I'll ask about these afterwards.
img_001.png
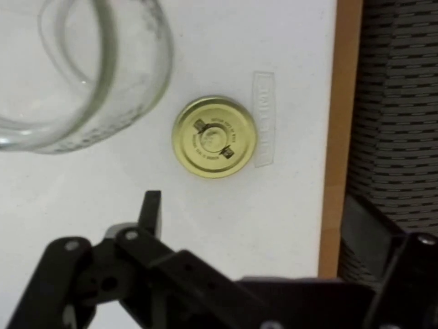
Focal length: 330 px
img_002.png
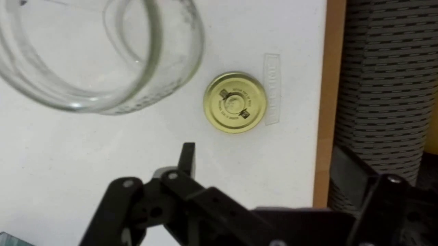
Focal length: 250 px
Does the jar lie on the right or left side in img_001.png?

left

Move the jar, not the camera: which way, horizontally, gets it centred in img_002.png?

right

